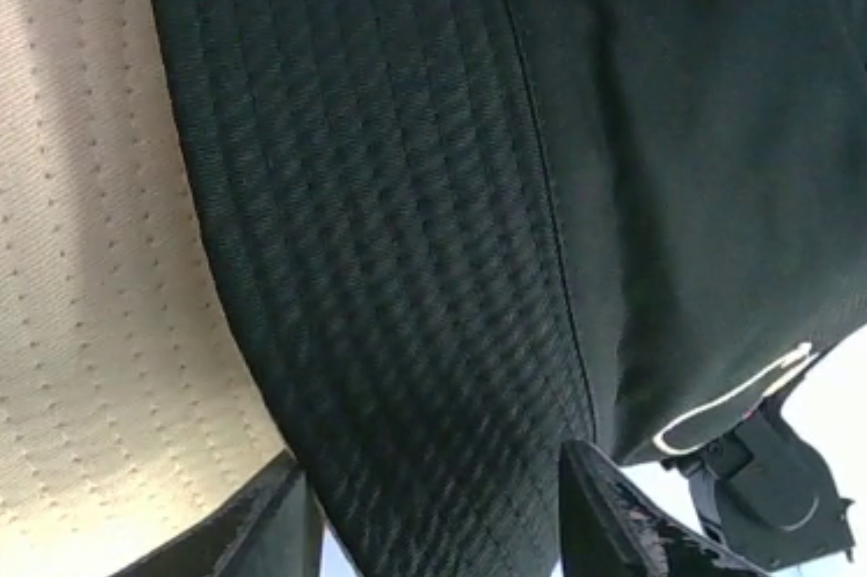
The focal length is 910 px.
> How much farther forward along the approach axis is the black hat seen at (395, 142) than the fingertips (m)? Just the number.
0.035
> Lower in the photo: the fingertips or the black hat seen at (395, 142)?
the fingertips
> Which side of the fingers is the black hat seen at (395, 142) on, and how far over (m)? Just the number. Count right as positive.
-0.006
